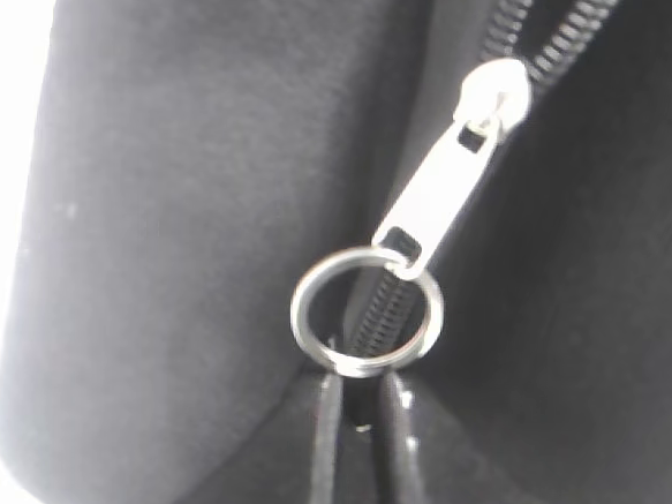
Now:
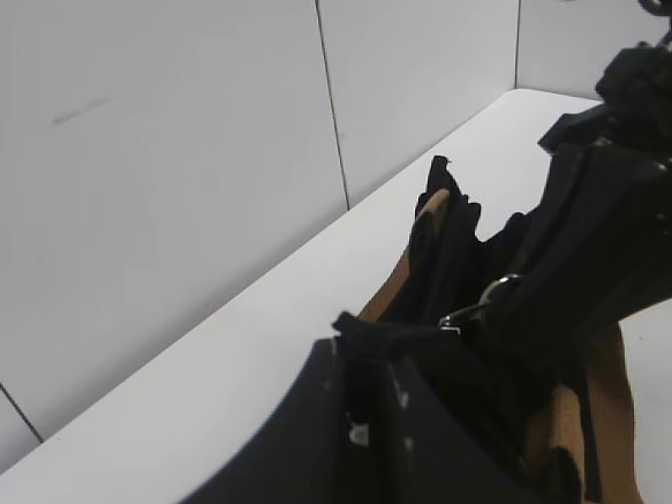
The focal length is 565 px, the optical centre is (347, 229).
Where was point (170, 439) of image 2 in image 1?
out of view
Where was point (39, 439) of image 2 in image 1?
out of view
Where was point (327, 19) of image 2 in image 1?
out of view
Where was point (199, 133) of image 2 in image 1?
out of view
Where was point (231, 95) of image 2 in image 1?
out of view
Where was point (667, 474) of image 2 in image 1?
out of view
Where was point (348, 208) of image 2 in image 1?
out of view
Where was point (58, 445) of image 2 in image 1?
out of view
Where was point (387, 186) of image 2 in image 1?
out of view
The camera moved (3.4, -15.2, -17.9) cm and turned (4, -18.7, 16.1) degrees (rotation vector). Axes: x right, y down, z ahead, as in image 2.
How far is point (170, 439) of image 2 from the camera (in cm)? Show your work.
In image 1: out of view, so can't triangulate
Depth: about 40.7 cm
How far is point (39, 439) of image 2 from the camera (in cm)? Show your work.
In image 1: out of view, so can't triangulate
Depth: about 43.0 cm
